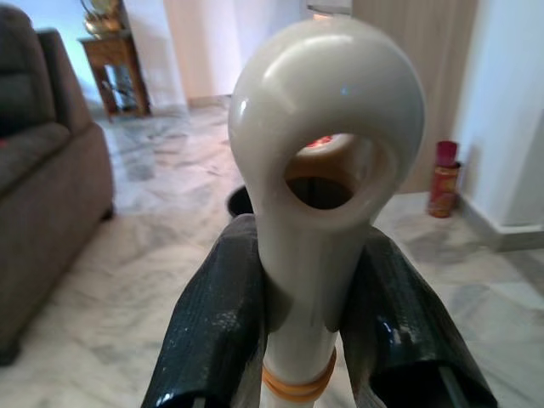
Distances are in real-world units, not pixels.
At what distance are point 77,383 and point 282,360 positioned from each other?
109.8cm

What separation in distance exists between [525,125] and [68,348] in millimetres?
1511

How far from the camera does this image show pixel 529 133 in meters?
1.014

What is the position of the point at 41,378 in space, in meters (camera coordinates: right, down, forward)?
(-0.644, 0.487, 0.954)

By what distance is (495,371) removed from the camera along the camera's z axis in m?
0.893

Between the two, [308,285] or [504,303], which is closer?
[308,285]

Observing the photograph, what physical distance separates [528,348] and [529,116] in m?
0.655

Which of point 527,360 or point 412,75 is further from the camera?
point 527,360

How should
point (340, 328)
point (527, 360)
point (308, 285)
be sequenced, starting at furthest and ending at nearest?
point (527, 360), point (340, 328), point (308, 285)

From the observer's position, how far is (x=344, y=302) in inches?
3.19

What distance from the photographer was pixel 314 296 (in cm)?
7.0

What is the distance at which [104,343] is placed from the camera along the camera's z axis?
1.027 m

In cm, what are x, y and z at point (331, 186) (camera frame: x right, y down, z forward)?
(1.2, -0.3, 7.0)

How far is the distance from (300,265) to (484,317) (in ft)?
3.773

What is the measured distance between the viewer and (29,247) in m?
0.993

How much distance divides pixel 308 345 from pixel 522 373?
3.594ft

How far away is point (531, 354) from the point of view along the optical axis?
914 mm

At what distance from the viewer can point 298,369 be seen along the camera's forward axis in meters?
0.093

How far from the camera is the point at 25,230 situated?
0.976m

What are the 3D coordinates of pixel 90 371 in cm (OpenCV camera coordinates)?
(-51.3, 47.0, 96.1)

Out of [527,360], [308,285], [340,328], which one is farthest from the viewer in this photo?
[527,360]

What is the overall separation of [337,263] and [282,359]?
0.038 m
